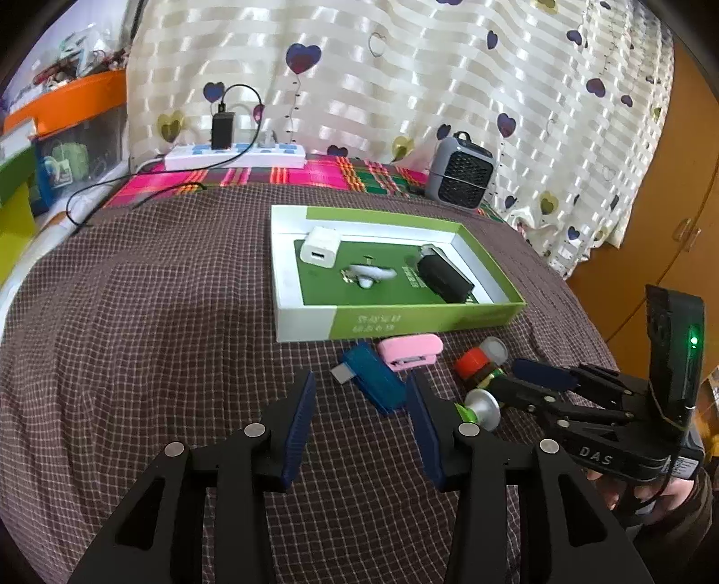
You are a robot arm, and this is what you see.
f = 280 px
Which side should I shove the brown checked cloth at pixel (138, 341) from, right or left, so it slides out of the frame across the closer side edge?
Right
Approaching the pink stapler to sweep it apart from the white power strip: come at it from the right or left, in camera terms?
Left
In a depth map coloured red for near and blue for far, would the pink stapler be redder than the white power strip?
Yes
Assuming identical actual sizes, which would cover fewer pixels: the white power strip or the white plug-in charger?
The white power strip
